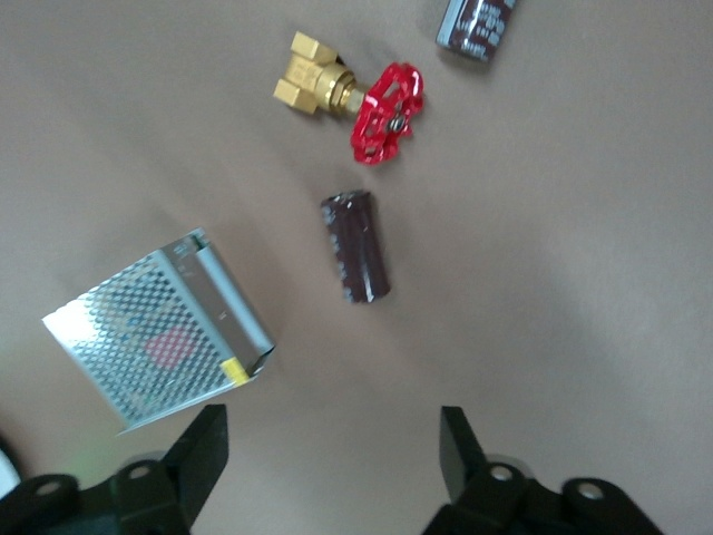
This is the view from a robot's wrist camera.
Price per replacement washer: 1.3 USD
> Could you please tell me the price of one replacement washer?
One replacement washer costs 1.3 USD.
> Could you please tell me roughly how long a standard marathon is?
About 42.2 kilometres
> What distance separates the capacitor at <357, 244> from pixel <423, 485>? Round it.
about 20 cm
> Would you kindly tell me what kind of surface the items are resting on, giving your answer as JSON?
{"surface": "plain, smooth greyish-beige surface"}
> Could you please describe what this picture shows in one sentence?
A robot gripper's black fingers are at the bottom edge of a view of a brass valve with a red handwheel, a metal power supply with a perforated cover, and two dark cylindrical capacitors, one of them cut off at the top.
